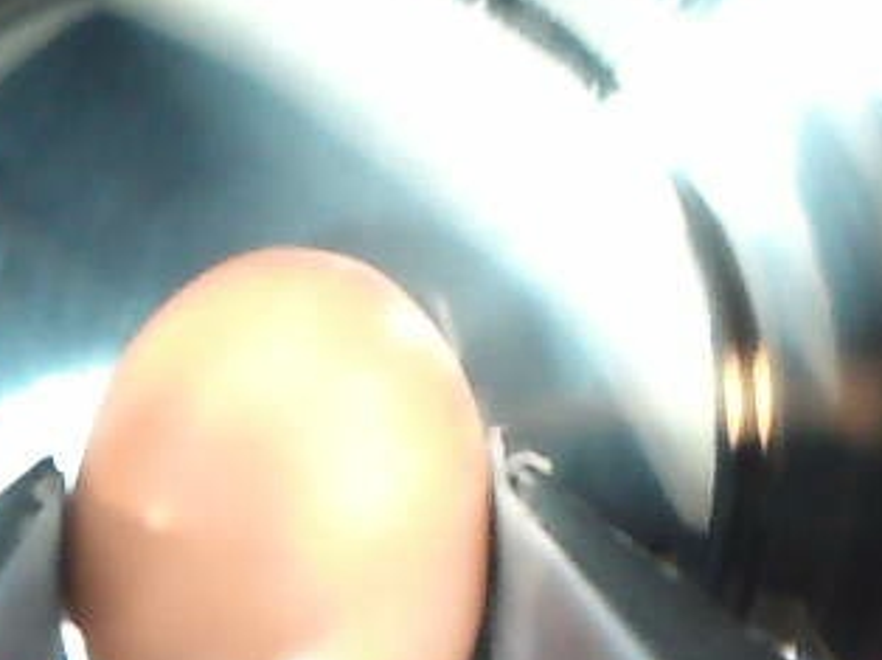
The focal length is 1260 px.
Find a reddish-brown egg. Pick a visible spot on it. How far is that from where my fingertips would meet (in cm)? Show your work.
Where the fingertips would meet: pixel (293, 487), depth: about 13.4 cm
Reddish-brown egg: pixel (273, 543), depth: about 10.6 cm
Forward = object depth - fingertip depth = 10.6 - 13.4 = -2.8 cm
Right of the fingertips: about -0.2 cm
Down from the fingertips: about -0.1 cm
Total distance = sqrt(forward^2 + right^2 + down^2) = sqrt((-2.8)^2 + (-0.2)^2 + (-0.1)^2) = 2.8 cm
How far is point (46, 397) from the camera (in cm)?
17.2
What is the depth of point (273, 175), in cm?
17.1
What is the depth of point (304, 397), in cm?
11.1
